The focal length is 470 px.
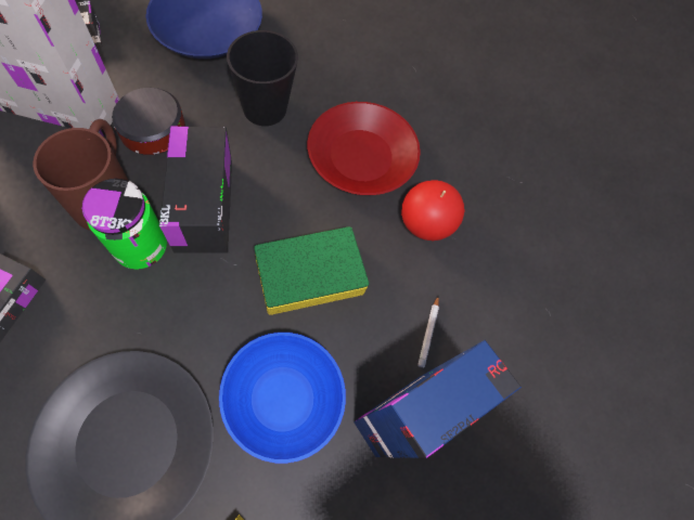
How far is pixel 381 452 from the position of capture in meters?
0.436

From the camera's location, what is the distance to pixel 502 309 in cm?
55.5

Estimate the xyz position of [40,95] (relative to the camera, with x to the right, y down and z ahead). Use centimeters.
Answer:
(-36.5, -19.6, 52.3)

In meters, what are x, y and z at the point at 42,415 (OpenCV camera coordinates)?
(-0.294, 0.150, 0.424)

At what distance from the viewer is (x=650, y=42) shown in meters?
0.762

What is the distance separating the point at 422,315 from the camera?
53.9 centimetres

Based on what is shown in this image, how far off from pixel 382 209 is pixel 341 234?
0.276ft

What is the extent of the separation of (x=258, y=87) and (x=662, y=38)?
2.124 feet

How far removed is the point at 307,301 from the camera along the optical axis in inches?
19.84

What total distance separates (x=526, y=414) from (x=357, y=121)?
1.326 feet

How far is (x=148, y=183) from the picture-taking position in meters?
0.558

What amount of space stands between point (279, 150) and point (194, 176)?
145 millimetres

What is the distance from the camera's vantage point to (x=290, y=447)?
1.465ft

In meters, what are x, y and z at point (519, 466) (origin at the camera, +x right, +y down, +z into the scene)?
(0.173, 0.209, 0.490)

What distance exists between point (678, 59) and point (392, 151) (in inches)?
19.20

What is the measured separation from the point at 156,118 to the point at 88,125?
3.57 inches

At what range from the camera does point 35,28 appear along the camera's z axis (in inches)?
16.79

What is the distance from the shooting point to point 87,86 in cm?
51.3
